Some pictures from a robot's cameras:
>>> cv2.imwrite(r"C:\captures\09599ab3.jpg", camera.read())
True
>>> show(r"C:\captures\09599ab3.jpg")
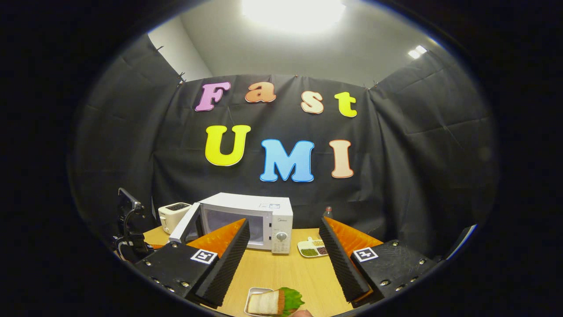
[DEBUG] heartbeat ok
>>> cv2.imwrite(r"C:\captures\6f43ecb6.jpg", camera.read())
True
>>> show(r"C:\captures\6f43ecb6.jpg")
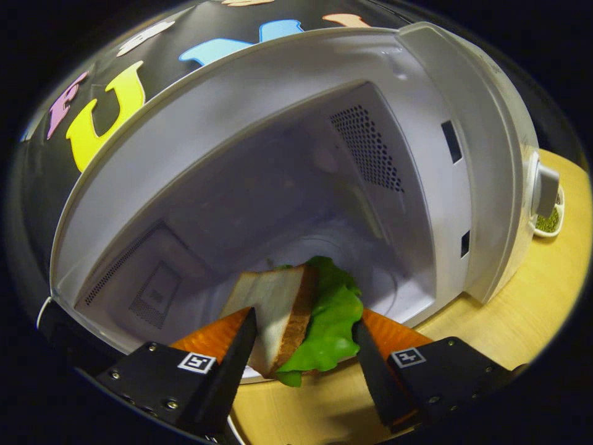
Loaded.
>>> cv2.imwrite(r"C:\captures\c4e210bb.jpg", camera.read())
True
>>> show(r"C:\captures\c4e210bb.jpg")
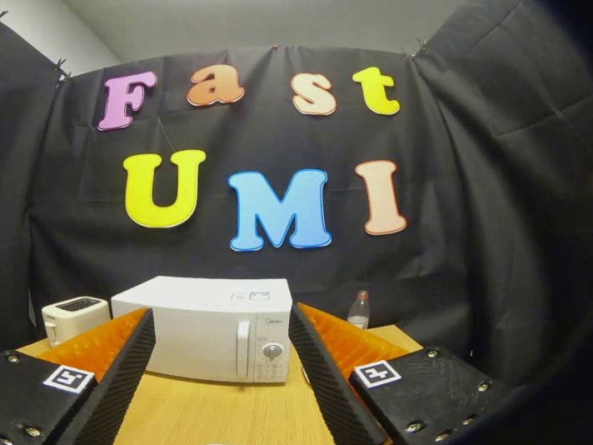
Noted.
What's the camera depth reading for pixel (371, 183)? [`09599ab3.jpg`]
~87.8 cm.
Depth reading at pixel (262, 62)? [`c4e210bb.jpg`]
~92.5 cm.
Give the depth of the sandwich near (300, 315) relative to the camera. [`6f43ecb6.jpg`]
~10.5 cm.
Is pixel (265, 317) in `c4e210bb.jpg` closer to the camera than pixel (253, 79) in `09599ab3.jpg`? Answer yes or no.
Yes.
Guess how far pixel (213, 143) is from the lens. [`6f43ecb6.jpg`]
~5.7 cm.
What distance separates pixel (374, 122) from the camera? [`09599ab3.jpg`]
~91.7 cm.
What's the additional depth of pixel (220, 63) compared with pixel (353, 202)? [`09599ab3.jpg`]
~82.0 cm.
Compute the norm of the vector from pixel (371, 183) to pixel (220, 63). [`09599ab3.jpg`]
~285.3 cm.
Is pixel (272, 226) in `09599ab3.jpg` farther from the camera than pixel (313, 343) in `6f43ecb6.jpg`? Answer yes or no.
Yes.
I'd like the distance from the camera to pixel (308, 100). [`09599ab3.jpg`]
~95.0 cm.
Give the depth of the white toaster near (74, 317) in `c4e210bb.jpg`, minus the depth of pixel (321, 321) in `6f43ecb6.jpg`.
33.9 cm.
